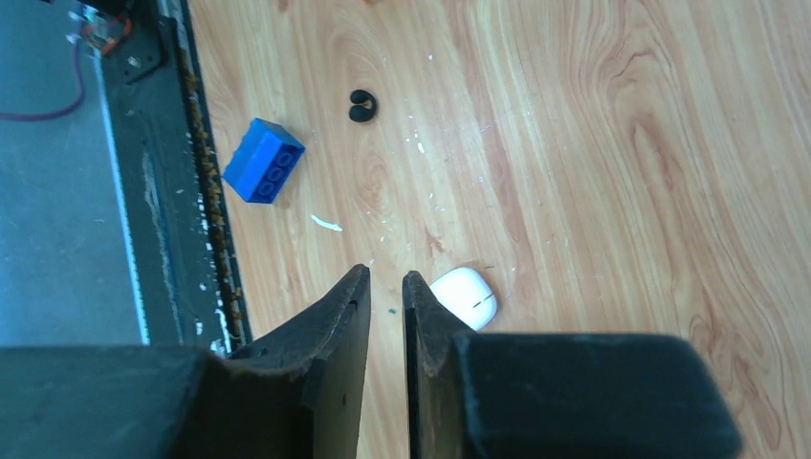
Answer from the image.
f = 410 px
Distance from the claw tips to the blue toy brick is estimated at 24 centimeters.
